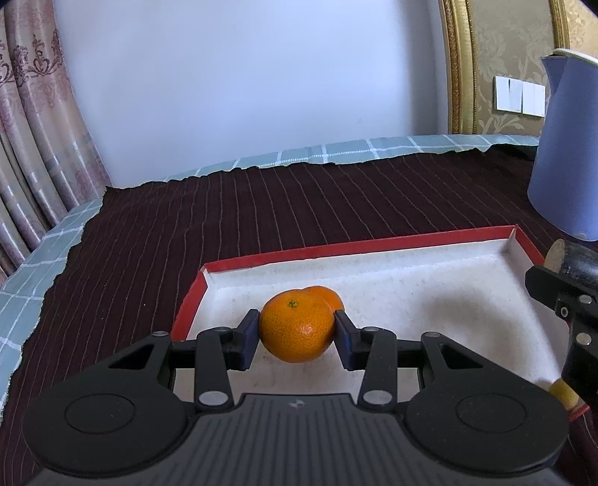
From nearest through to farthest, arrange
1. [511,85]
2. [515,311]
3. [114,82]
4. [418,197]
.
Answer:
[515,311] → [418,197] → [511,85] → [114,82]

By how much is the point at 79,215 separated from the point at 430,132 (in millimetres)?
991

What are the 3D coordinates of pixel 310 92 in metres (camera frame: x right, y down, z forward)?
(0.038, -0.427, 0.681)

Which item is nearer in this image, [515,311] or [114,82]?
[515,311]

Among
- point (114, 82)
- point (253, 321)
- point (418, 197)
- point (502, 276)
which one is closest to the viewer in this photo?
point (253, 321)

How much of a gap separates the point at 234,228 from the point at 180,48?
26.38 inches

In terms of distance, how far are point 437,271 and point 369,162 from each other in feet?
0.816

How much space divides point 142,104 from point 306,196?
0.751 metres

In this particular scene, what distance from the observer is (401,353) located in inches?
3.52

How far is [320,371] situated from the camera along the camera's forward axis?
0.191 metres

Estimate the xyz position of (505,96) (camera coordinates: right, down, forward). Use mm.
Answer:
(521, -380, 472)

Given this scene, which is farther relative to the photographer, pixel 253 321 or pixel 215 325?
pixel 215 325

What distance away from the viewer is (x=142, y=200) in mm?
500

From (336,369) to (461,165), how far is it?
0.383m

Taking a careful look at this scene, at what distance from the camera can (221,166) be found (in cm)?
54.9

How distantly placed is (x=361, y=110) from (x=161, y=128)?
0.636 m

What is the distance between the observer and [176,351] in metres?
0.089

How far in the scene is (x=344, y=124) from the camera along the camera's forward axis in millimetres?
729

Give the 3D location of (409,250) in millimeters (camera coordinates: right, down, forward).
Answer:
(102, 1, 238)

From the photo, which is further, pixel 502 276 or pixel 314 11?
pixel 314 11

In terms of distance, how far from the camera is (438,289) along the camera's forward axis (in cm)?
22.2

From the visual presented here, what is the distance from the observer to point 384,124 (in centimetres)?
70.8

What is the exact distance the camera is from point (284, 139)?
786 millimetres
